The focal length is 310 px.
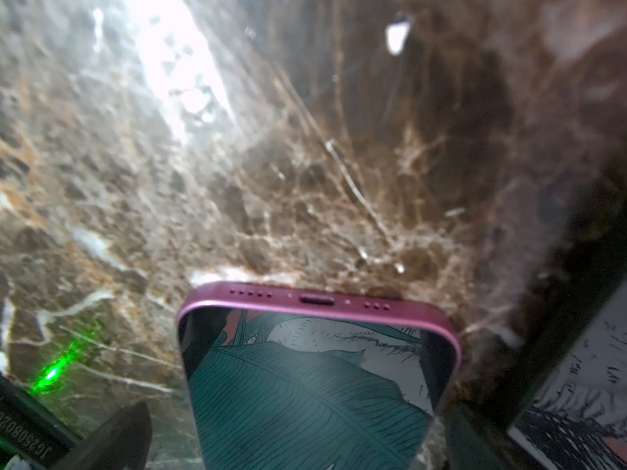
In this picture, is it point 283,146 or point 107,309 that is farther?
point 107,309

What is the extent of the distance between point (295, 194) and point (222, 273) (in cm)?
2.8

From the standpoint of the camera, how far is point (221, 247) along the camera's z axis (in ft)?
0.233

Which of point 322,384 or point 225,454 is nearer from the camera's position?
point 322,384

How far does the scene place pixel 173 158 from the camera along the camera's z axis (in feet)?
0.201

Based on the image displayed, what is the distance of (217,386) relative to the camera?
9.5cm

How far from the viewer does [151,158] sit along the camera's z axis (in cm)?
6.1

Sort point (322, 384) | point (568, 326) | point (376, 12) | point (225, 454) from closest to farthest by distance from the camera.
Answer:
point (376, 12), point (568, 326), point (322, 384), point (225, 454)

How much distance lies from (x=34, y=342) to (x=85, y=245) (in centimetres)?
5.0

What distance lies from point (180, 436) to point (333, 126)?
124 millimetres

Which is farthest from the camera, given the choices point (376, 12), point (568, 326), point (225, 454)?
point (225, 454)

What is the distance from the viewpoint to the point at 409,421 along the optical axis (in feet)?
0.321

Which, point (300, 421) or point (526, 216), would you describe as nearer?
point (526, 216)

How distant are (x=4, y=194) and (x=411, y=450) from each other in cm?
13.7

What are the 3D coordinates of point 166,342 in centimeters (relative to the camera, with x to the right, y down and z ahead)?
(-4.4, 3.0, 8.9)

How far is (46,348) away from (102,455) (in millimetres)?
49

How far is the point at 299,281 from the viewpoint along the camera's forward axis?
75 millimetres

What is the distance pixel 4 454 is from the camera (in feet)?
0.352

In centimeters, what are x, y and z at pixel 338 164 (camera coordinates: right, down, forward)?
(0.5, -1.3, 6.1)

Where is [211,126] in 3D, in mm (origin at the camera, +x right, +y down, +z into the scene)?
(-19, -19, 58)

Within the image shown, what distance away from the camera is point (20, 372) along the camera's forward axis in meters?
0.102

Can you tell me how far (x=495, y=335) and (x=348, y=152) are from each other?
0.059 m

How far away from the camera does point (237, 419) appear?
10.4 cm
